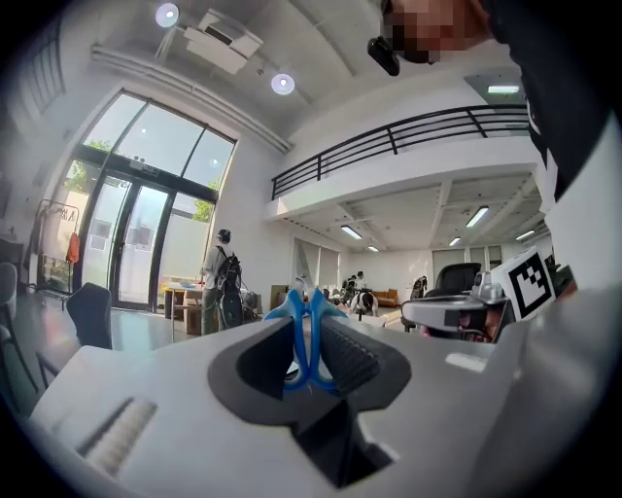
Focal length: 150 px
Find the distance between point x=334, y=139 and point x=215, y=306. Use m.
~3.94m

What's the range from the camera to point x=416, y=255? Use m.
Maybe 5.02m.

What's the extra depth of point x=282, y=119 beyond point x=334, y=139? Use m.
Just about 0.91m.

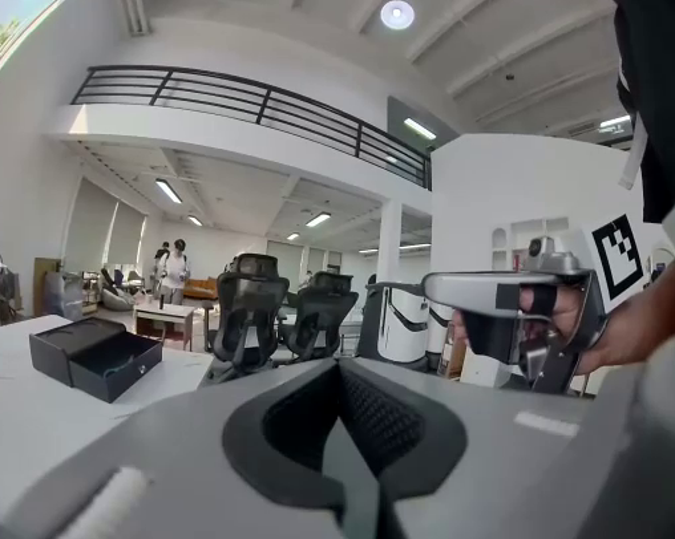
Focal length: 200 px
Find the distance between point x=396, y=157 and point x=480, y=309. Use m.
~3.70m

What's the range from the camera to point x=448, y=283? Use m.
Maybe 0.16m.

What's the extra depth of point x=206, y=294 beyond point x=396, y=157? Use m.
Just about 2.57m.

